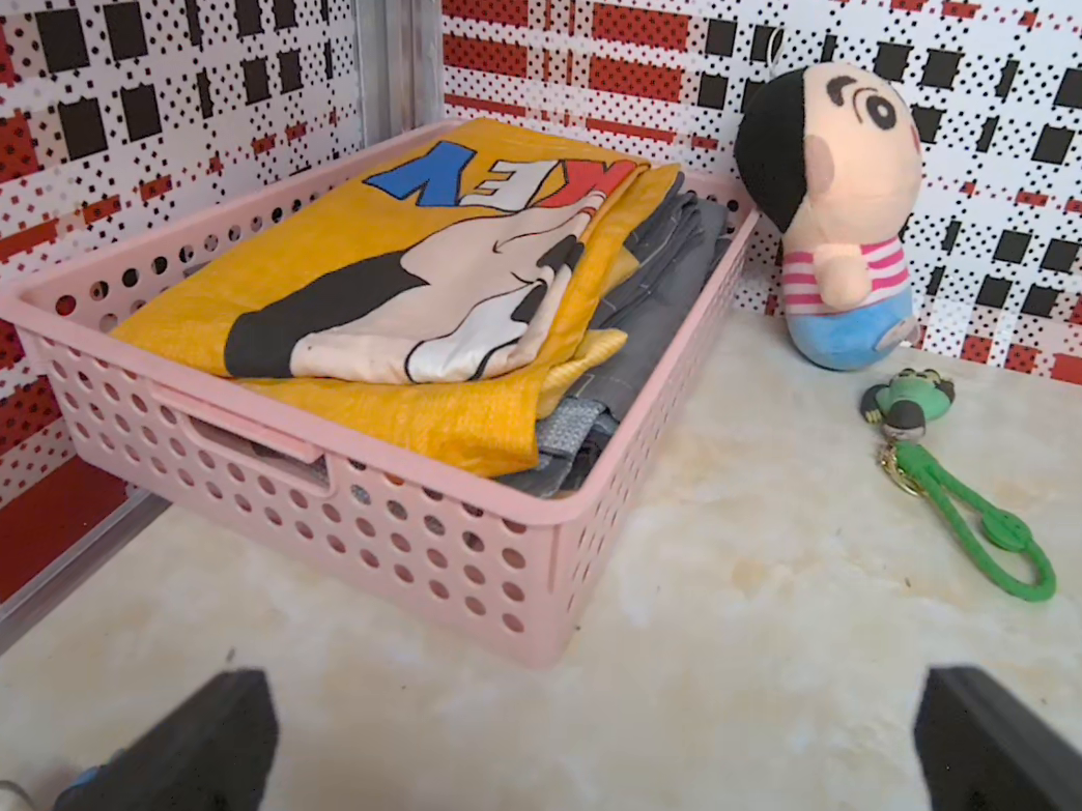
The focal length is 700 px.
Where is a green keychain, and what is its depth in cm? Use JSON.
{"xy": [904, 405], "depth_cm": 39.1}
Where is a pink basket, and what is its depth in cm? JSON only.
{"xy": [482, 556], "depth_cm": 23.2}
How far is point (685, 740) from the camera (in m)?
0.240
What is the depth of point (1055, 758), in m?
0.075
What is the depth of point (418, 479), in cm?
21.4
